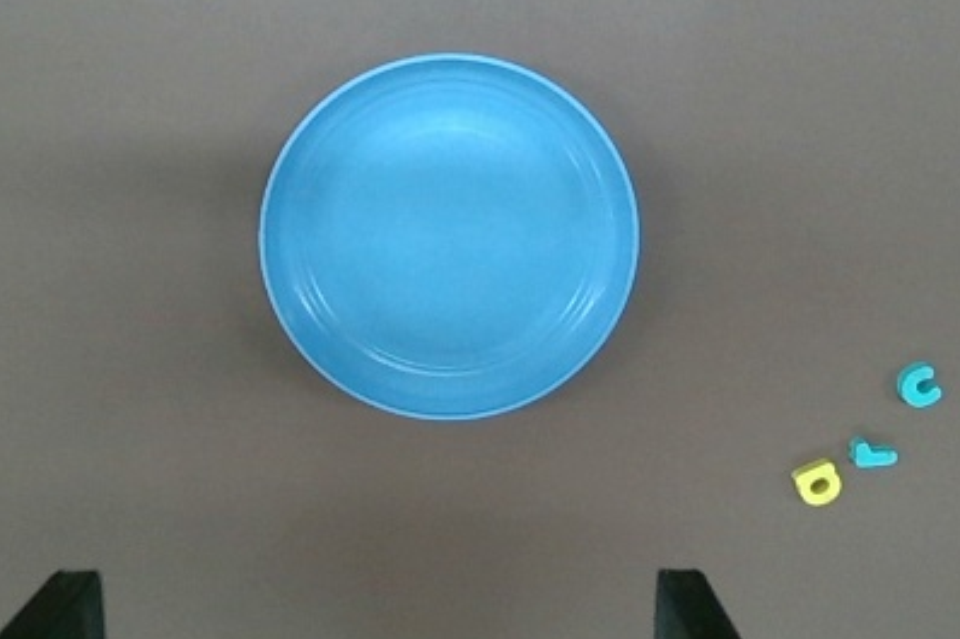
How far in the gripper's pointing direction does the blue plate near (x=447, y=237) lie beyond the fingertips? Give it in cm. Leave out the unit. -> 34.8
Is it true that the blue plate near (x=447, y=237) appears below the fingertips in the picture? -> no
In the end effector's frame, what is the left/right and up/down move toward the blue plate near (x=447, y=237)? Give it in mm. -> 13 right / 32 up
